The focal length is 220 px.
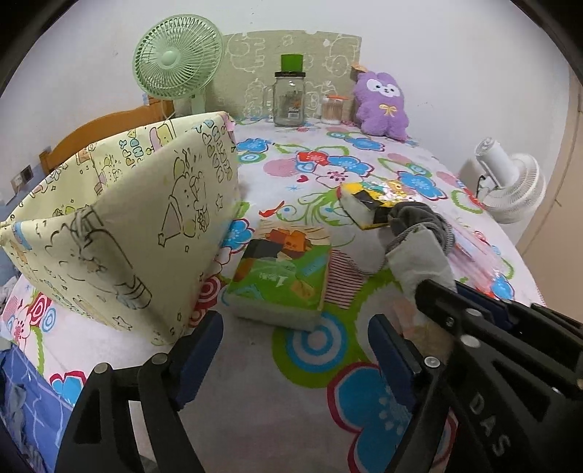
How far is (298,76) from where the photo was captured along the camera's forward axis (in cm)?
38.5

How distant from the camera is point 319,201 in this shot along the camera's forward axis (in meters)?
0.232

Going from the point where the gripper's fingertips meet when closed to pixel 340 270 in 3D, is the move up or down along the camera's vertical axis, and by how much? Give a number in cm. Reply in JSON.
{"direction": "up", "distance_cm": 2.3}

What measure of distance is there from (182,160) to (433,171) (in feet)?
1.315

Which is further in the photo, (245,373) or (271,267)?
(271,267)

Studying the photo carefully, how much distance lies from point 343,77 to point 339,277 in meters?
0.613

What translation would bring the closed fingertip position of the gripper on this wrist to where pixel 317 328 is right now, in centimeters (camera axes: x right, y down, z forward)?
(1.5, 1.0, 0.1)

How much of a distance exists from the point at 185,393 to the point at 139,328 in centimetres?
6.1

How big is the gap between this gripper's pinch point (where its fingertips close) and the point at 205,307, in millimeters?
60

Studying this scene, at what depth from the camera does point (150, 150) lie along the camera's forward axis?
167mm

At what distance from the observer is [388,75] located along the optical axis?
1.413ft

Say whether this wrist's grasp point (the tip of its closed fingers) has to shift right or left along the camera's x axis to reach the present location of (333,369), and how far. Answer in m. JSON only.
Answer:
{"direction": "right", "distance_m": 0.023}

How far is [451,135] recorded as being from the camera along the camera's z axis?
53.8cm

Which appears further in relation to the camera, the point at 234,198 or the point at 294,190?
the point at 294,190

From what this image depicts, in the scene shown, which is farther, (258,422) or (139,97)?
(139,97)

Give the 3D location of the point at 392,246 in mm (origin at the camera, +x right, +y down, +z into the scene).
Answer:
(67, -6, 142)

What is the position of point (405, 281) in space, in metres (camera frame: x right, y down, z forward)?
(0.068, 0.016, 0.125)

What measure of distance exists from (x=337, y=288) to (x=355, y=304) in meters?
0.017

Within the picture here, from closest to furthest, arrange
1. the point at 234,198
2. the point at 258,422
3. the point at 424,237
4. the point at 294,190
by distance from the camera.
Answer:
the point at 258,422, the point at 424,237, the point at 234,198, the point at 294,190

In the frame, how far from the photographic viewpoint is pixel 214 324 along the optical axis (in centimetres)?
9.7

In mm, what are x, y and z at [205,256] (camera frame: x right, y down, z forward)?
(-59, 1, 143)

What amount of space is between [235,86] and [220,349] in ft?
2.232

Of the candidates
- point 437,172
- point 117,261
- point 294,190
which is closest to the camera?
point 117,261

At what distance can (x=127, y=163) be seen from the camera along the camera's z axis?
173 mm

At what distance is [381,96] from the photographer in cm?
41.4

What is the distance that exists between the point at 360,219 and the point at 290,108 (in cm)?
38.9

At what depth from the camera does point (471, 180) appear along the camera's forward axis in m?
0.635
